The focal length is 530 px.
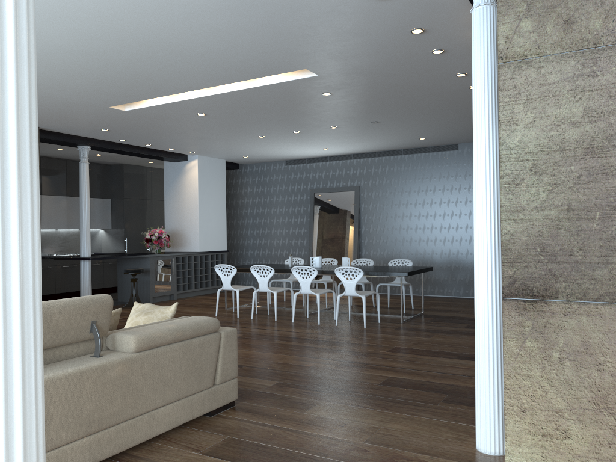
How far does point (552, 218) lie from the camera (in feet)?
7.15

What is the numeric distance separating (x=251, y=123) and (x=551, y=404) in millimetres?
6731

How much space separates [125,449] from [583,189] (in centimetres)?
277

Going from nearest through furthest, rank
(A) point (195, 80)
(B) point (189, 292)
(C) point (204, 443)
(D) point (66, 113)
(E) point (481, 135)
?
1. (E) point (481, 135)
2. (C) point (204, 443)
3. (A) point (195, 80)
4. (D) point (66, 113)
5. (B) point (189, 292)

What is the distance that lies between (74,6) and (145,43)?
83cm

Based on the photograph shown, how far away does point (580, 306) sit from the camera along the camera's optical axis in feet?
6.99

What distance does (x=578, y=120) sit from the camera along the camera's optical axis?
7.00 ft

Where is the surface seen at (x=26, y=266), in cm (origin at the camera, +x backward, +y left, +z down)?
(-60, 32, 4)

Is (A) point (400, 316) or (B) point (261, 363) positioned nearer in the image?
(B) point (261, 363)

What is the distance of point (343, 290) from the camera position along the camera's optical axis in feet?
37.4

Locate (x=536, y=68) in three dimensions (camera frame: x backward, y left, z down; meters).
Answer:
(-2.21, -0.94, -0.67)

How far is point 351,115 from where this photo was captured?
7772mm

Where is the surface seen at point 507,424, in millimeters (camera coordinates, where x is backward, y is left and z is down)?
(-2271, -849, 823)

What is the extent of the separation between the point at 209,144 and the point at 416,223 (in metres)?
4.39

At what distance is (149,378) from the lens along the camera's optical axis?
326 centimetres

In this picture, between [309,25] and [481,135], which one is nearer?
[481,135]

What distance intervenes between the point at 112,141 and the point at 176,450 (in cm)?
745

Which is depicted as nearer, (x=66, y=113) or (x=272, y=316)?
(x=66, y=113)

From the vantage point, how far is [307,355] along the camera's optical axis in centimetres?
566

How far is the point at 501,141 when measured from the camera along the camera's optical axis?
2.28 metres

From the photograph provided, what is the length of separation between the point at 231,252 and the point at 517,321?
1128 centimetres

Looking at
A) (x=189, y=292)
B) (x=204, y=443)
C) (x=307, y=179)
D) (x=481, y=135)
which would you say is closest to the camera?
(x=481, y=135)

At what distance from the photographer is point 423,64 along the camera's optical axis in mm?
5445
